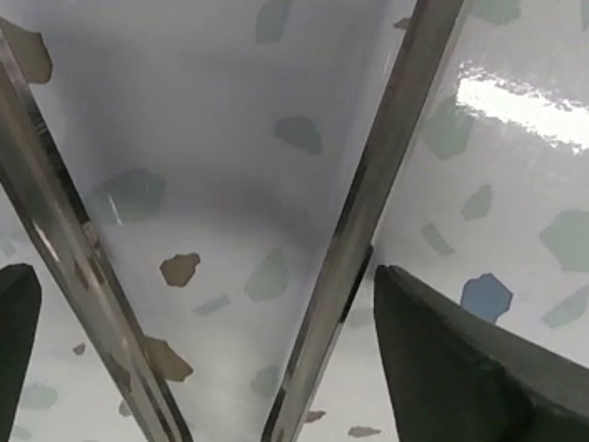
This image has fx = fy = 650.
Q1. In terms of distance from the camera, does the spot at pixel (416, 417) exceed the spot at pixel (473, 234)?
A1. Nope

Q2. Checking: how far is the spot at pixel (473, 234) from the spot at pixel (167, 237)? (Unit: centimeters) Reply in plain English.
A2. Between the spot at pixel (473, 234) and the spot at pixel (167, 237), the distance is 7.0 centimetres.

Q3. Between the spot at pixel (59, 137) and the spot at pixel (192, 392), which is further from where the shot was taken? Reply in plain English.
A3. Looking at the spot at pixel (192, 392) and the spot at pixel (59, 137), the one further back is the spot at pixel (192, 392).

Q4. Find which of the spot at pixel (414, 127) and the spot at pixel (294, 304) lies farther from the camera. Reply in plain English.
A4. Measured from the camera, the farther of the spot at pixel (414, 127) and the spot at pixel (294, 304) is the spot at pixel (294, 304).

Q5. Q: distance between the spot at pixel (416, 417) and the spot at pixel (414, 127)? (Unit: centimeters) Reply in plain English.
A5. The distance separating the spot at pixel (416, 417) and the spot at pixel (414, 127) is roughly 5.6 centimetres.

